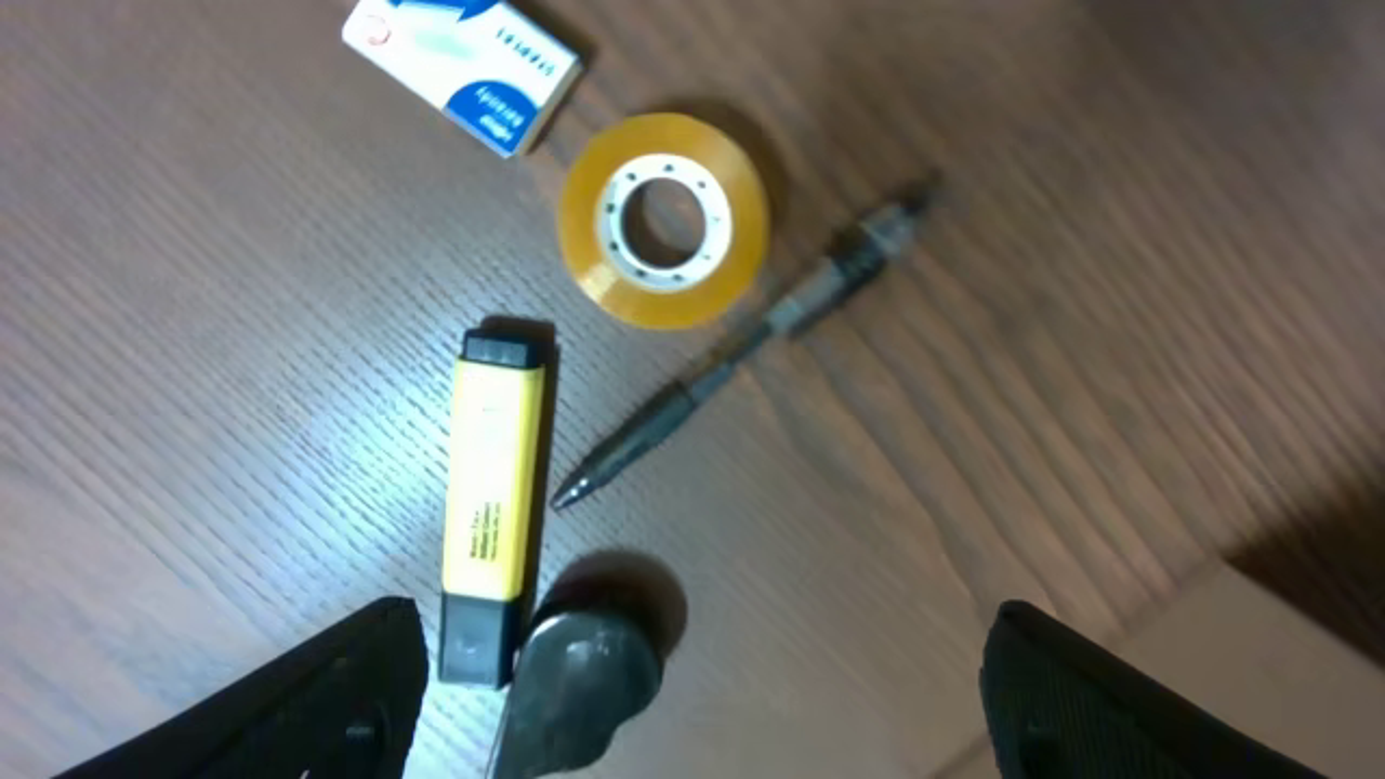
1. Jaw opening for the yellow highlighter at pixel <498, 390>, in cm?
2.5 cm
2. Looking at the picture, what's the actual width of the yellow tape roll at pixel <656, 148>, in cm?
5.5 cm
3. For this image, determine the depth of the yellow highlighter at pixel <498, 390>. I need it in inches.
8.0 in
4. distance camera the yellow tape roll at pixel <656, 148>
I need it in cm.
18.1 cm
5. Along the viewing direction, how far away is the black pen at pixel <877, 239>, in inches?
7.7 in
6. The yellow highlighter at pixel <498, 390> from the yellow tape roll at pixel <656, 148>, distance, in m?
0.081 m
